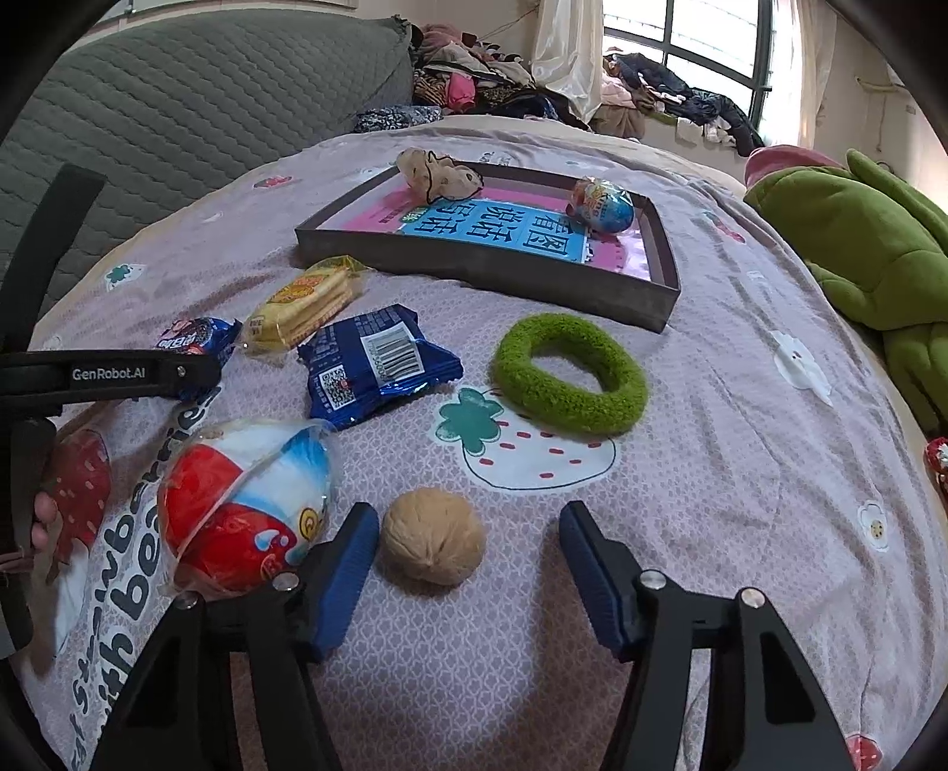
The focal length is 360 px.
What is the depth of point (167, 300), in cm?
23.1
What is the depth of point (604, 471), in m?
0.138
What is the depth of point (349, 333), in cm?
16.7
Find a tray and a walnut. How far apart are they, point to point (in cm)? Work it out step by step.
Tray: at (487, 267), depth ~ 23.5 cm
Walnut: at (433, 544), depth ~ 9.3 cm
Gap in the image plane ~ 13.7 cm
Depth gap = 23.5 - 9.3 = 14.2 cm
Straight-line distance = sqrt(gap in the image plane**2 + depth gap**2) = sqrt(13.7**2 + 14.2**2) = 19.7 cm
